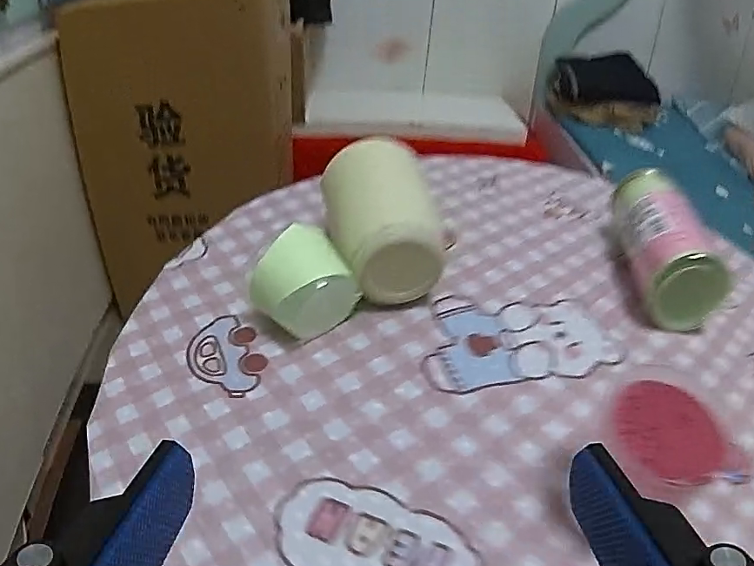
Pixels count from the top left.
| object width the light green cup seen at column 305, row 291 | 6.6 centimetres |
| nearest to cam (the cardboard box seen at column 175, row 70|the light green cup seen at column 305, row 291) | the light green cup |
